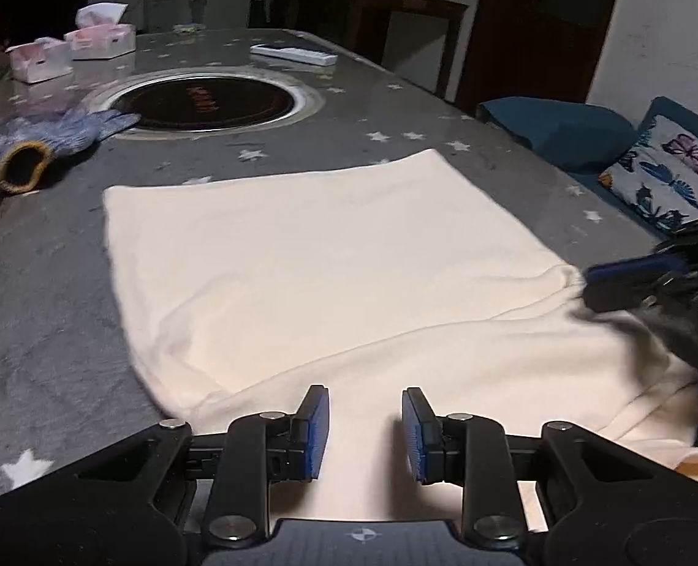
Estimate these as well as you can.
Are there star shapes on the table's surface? Yes, there are white stars.
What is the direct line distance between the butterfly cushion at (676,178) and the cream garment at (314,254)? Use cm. Around 151.4 cm.
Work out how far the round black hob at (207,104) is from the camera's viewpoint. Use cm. Around 50.4 cm.
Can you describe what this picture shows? A gripper is held over a cream cloth spread on a grey table, with a dark round panel, tissue boxes and blue seating further back.
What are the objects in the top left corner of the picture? They are two pink and white tissue boxes.
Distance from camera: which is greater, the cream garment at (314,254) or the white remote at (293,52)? The white remote.
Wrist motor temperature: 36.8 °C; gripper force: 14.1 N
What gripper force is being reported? 14.1 N
